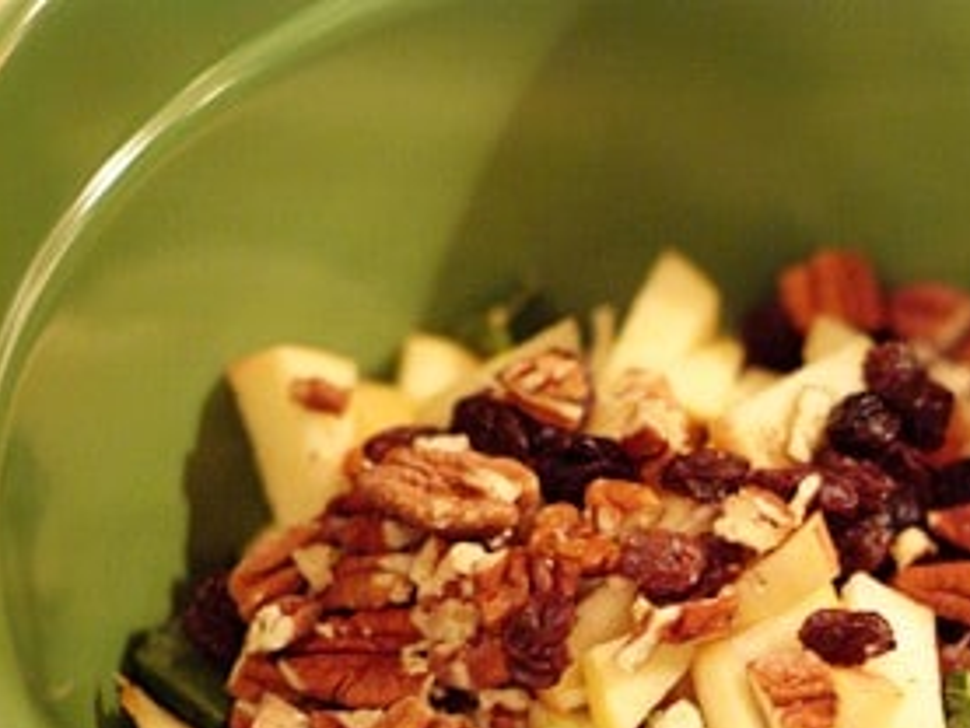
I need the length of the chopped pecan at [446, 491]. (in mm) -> 25mm.
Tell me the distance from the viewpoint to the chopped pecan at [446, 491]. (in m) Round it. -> 0.45m.
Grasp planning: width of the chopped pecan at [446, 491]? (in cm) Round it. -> 1cm.
